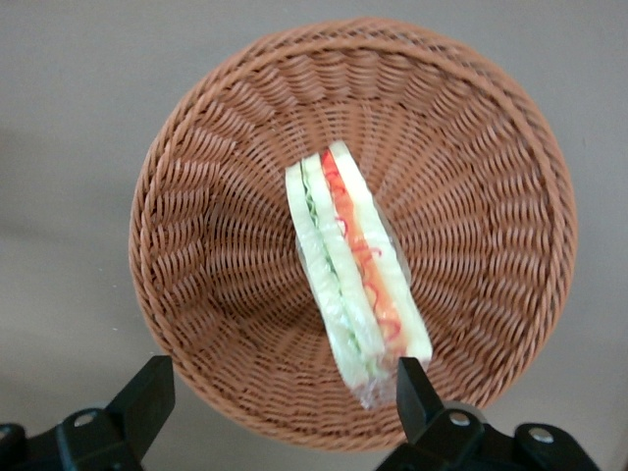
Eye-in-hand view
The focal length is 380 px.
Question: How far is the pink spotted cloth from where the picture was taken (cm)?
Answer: There isn't a pink spotted cloth in this view.

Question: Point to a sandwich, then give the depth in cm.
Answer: (x=356, y=270), 20.8 centimeters

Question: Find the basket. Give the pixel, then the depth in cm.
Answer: (x=215, y=167), 27.7 centimeters

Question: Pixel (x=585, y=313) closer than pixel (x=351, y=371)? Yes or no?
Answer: no

